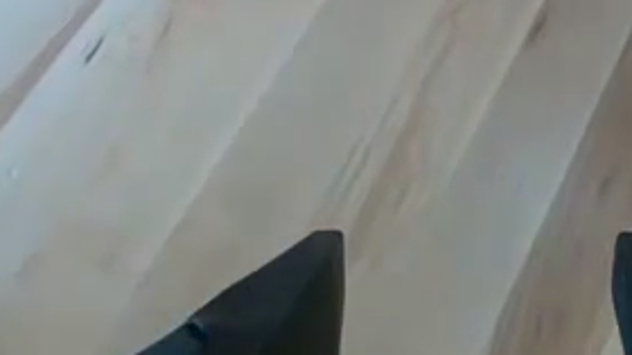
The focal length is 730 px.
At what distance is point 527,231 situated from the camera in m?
0.305

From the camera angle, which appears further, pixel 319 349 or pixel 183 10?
pixel 183 10

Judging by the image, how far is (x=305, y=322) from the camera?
8.2cm

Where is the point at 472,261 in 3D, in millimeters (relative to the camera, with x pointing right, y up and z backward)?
(66, -35, -303)

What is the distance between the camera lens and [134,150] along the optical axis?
1.073ft

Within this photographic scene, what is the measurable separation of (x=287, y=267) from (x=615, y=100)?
0.885ft

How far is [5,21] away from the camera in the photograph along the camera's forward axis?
349mm

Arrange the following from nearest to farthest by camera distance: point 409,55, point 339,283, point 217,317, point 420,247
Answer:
point 217,317 → point 339,283 → point 420,247 → point 409,55

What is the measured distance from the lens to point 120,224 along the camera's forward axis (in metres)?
0.318

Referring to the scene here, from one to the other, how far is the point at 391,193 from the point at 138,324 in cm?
11.4

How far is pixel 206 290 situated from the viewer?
12.12 inches

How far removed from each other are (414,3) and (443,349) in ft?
0.518

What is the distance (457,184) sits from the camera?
313mm

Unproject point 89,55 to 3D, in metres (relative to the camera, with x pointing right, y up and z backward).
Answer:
(-0.099, 0.055, -0.341)

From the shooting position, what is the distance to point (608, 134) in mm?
315

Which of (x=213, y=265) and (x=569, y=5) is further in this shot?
(x=569, y=5)

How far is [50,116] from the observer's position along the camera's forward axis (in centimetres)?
33.4

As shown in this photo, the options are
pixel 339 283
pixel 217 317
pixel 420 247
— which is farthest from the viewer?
pixel 420 247

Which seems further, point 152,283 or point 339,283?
point 152,283

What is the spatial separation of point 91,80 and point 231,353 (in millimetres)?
288

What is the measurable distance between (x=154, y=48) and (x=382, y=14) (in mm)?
104

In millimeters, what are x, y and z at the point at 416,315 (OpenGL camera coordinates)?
(42, -56, -299)

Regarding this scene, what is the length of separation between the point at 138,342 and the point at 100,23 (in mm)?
144
